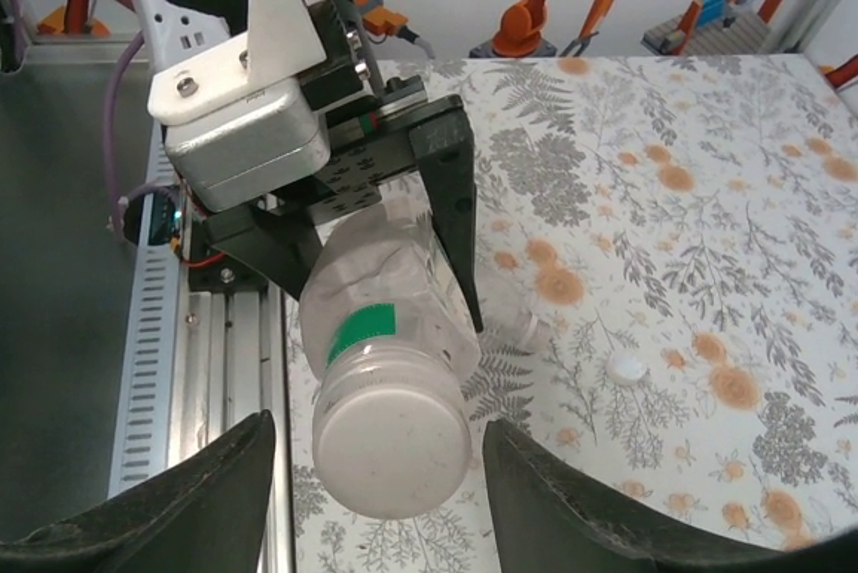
Suppose a lens blur is added that grows stronger with distance from the camera. Which of the white bottle cap at (391, 438) or the loose white cap at (629, 368) would be more blurred?
The loose white cap.

Suppose the picture is spun 180°: on which side of the loose white cap at (629, 368) does the white bottle cap at (391, 438) land, right or left?
Right.

If a card slides sideways across the lens and the loose white cap at (629, 368) is still visible after the white bottle cap at (391, 438) is hidden, which side did the card come from, left or right?
Left.

A laser rangefinder at the camera fires one pulse that strikes both the loose white cap at (629, 368) and the white bottle cap at (391, 438). Does the reflection off the loose white cap at (629, 368) come back later?
Yes.

